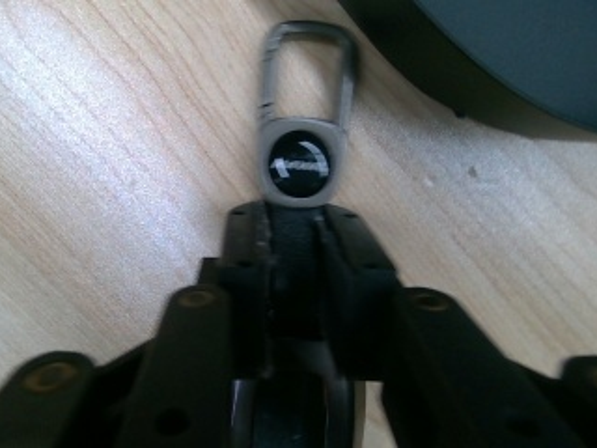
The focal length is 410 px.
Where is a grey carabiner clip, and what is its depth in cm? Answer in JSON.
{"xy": [303, 142], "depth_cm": 8.5}
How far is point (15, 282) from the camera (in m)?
0.113
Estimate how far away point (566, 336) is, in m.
0.116
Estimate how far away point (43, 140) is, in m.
0.104
